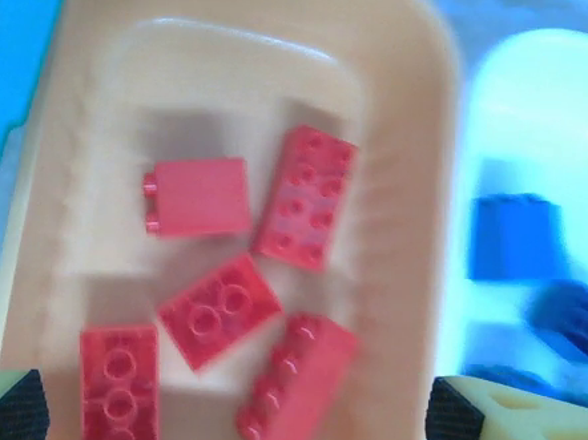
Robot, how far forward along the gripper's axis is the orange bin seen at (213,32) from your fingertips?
7.9 inches ahead.
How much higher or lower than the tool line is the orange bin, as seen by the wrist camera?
It's 1.5 inches up.
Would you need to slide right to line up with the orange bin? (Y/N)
N
